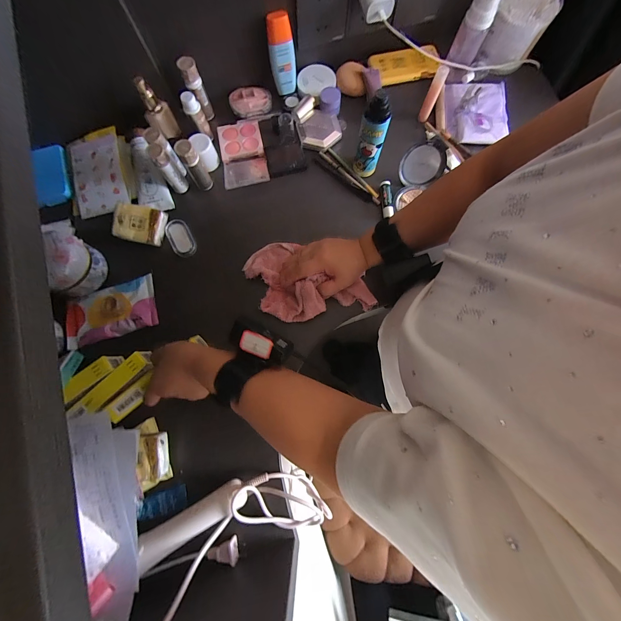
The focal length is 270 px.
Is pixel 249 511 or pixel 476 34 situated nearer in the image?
pixel 249 511

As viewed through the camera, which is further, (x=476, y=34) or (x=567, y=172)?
(x=476, y=34)

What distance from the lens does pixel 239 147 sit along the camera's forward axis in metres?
0.494

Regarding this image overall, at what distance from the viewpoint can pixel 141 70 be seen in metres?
0.425

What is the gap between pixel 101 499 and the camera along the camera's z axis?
325mm

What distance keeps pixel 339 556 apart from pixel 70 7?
1.061 meters

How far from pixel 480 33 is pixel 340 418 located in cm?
66.3

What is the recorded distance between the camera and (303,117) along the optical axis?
0.497 meters

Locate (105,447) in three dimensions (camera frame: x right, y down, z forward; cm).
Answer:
(-25.4, 17.0, 33.6)

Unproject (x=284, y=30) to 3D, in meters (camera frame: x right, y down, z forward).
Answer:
(-0.043, -0.452, 0.437)

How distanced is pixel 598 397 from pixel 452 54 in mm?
654

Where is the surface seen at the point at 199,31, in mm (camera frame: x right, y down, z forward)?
(-162, -407, 395)

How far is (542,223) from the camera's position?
0.591ft

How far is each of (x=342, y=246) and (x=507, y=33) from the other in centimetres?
51.4

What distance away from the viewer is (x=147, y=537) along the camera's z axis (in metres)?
0.352

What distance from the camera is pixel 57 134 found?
22.07 inches

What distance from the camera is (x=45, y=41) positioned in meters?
0.413

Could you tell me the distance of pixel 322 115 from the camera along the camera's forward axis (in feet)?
1.621

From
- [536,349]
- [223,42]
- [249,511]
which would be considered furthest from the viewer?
[223,42]

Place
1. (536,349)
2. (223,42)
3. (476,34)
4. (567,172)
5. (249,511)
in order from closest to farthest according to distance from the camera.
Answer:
(536,349), (567,172), (249,511), (223,42), (476,34)

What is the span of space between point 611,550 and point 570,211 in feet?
0.569

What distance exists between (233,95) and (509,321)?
0.599 m

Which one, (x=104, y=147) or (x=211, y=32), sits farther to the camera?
(x=104, y=147)
